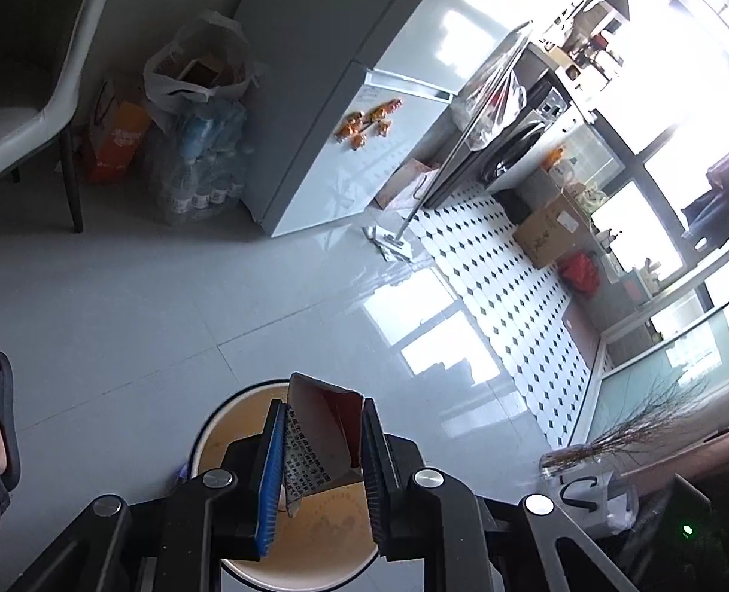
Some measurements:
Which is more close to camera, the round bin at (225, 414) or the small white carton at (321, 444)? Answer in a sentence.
The small white carton sits closer.
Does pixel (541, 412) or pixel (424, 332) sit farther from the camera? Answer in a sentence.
Pixel (541, 412) is farther.
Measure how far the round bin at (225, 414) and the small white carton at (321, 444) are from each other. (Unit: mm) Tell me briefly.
Straight line: 253 mm.
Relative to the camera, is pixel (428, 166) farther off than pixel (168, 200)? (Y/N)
Y
